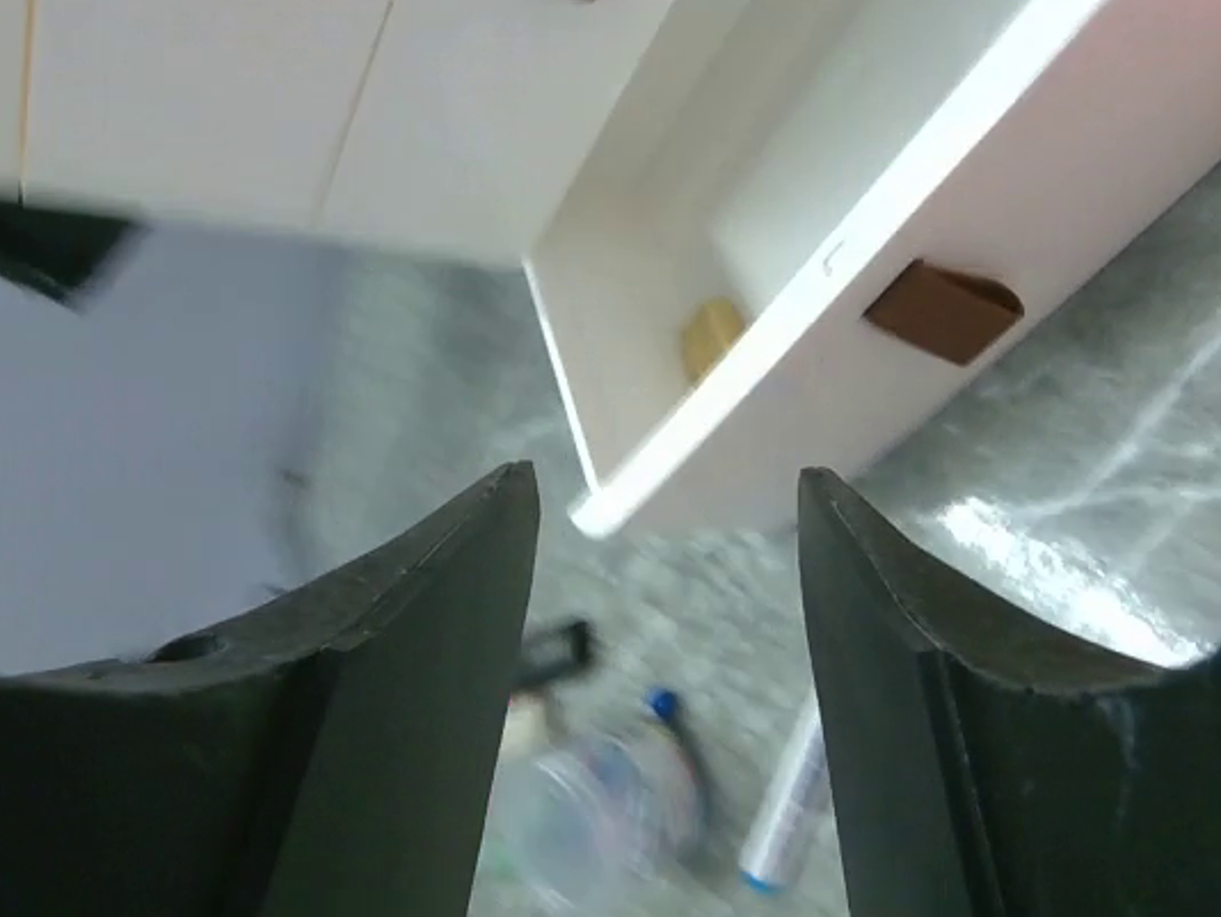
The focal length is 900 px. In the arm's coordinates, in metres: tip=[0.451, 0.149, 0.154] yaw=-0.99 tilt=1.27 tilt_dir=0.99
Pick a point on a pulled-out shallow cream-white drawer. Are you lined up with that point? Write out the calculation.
Pulled-out shallow cream-white drawer: pixel (1020, 104)
Where the gripper would land if it went straight down: (1087, 506)
Gap right in the image ≈ 0.035 m (measured parallel to the ground, though from here the point appears left of the landing spot)
Gap up in the image ≈ 0.073 m
Image right, in the arm's axes = (cos(yaw), sin(yaw)) = (cos(-0.99), sin(-0.99)) = (0.549, -0.836)
Image up, in the arm's axes = (-sin(yaw), cos(yaw)) = (0.836, 0.549)
Move = gap right · image right + gap up · image up = 0.035 · (0.549, -0.836) + 0.073 · (0.836, 0.549) = (0.080, 0.011) m
New position = tip + move = (0.451, 0.149) + (0.080, 0.011) = (0.531, 0.160) m
Length of the move = √(0.080² + 0.011²) = 0.081 m
Lined up (within 0.02 m)? 0.081 ≥ 0.02, so no
